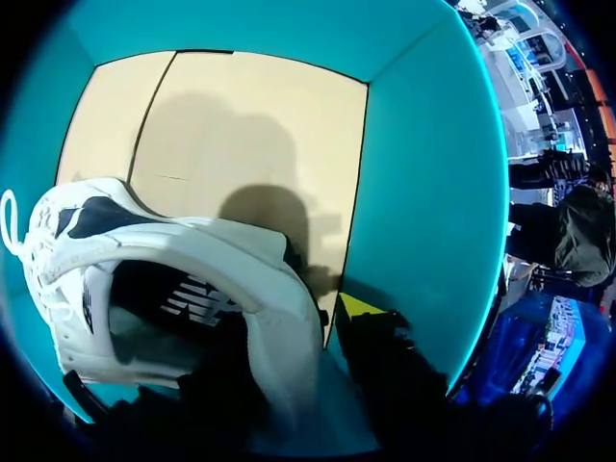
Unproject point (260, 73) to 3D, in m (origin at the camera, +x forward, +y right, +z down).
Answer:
(0.150, -0.049, -0.138)

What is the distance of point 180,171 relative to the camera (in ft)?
0.46

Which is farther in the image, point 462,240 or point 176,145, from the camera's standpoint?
point 176,145

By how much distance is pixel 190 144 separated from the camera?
140 mm

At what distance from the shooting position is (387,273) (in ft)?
0.41

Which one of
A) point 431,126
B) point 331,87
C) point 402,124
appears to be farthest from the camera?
point 331,87

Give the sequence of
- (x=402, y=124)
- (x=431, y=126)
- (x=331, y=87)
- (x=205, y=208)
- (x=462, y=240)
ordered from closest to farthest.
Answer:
(x=462, y=240) < (x=431, y=126) < (x=402, y=124) < (x=205, y=208) < (x=331, y=87)

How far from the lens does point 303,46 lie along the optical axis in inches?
5.35

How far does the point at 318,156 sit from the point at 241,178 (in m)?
0.07

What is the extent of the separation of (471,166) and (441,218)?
3.1 cm

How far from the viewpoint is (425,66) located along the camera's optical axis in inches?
3.82

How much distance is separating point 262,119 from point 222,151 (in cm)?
4.3

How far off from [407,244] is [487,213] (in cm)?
5.5

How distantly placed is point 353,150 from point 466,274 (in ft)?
0.48

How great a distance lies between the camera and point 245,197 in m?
0.16

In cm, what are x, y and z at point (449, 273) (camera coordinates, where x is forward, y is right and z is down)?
(7.9, 6.5, 2.5)

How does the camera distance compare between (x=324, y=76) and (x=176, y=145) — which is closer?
(x=176, y=145)

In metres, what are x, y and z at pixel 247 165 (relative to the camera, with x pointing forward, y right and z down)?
(0.156, -0.052, -0.046)

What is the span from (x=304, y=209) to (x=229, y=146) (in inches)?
3.25

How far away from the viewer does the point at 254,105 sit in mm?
152

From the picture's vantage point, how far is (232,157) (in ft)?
0.50

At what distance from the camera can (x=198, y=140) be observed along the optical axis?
0.14m
